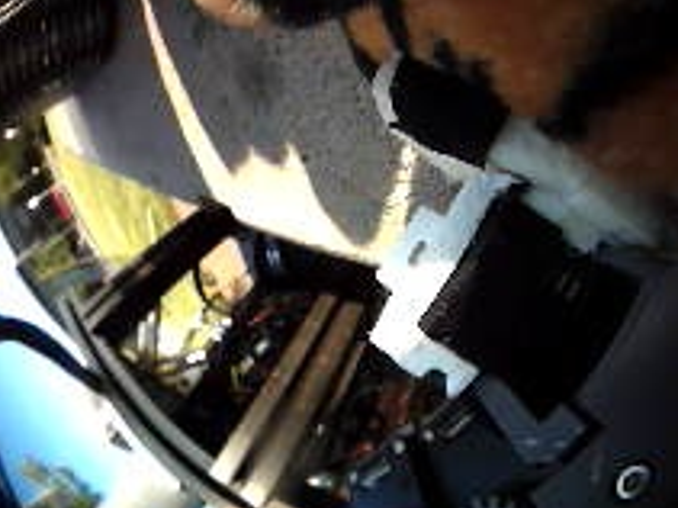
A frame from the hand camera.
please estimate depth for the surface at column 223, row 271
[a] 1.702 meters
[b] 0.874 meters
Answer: a
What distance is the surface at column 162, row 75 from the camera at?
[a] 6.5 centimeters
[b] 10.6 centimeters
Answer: b
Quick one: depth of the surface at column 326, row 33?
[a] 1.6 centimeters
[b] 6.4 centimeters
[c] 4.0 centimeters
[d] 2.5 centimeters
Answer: b
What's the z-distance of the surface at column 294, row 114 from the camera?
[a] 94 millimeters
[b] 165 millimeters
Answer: a
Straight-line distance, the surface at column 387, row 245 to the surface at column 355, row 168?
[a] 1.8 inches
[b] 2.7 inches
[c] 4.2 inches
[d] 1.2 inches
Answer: a
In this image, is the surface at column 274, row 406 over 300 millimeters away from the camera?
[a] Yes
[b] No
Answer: b
